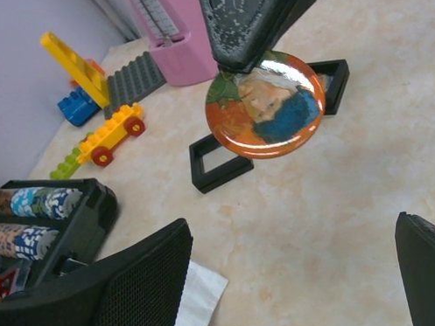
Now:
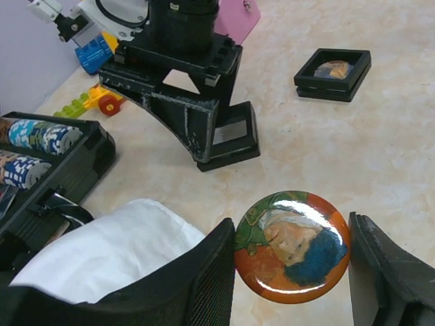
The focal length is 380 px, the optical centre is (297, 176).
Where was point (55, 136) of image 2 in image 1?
[57, 202]
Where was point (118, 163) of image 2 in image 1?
[122, 214]
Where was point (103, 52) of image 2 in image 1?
[86, 103]
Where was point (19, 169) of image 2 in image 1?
[28, 241]
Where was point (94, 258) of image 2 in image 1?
hidden
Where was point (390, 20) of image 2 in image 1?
[360, 22]
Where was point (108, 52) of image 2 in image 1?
[92, 102]
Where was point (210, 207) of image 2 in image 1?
[220, 245]
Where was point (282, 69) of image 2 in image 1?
hidden
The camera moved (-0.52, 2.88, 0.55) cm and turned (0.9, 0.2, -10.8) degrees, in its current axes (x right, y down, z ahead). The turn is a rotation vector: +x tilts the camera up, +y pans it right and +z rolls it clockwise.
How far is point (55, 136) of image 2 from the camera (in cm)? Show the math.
Same point in image 1: (57, 202)
Lens distortion: small
Without the rotation = (57, 202) rotated by (-0.9, -0.2, 10.8) degrees = (54, 162)
Parallax in y = 162 - 136 = 26 px
Pixels from centre = 162 - 176 = -14 px
Depth = (focal length * move down - pixels from centre * move ahead) / parallax = (380 * 2.88 - (-14) * 0.55) / 26 = (1094.4 - (-7.7)) / 26 = 1102.1 / 26 = 42.4 cm
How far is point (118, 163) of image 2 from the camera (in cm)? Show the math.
Same point in image 1: (122, 214)
Lens distortion: small
Without the rotation = (122, 214) rotated by (-0.9, -0.2, 10.8) degrees = (116, 186)
Parallax in y = 186 - 163 = 23 px
Pixels from centre = 186 - 176 = 10 px
Depth = (focal length * move down - pixels from centre * move ahead) / parallax = (380 * 2.88 - 10 * 0.55) / 23 = (1094.4 - 5.5) / 23 = 1088.9 / 23 = 47.3 cm
